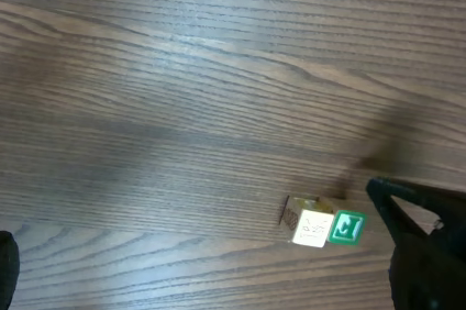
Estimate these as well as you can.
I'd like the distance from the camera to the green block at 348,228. 30.2 cm
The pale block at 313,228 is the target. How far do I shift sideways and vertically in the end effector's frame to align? 9.4 cm right, then 13.2 cm down
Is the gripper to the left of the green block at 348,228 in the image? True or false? True
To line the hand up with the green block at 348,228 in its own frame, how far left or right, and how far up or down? 12.7 cm right, then 13.7 cm down
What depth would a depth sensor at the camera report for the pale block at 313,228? 29.4 cm
